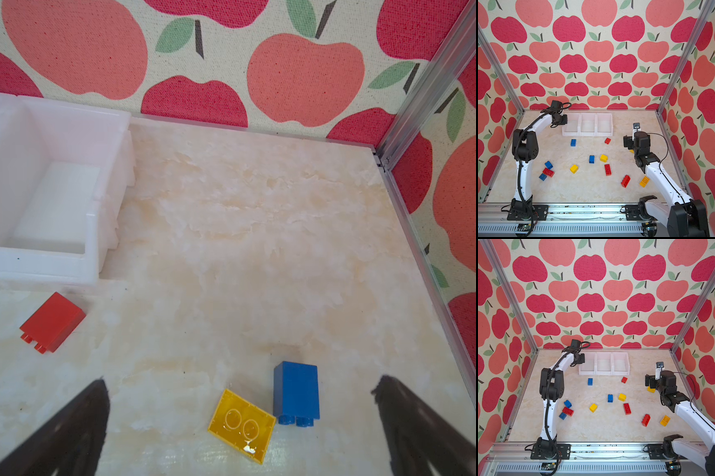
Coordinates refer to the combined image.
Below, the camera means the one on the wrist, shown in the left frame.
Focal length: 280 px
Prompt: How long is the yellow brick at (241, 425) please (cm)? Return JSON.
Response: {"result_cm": 4.9}

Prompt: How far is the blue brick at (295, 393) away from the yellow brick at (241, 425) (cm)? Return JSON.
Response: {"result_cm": 5.1}

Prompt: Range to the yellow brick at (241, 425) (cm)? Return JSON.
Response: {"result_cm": 22.4}

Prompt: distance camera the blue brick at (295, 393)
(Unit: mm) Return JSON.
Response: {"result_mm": 234}

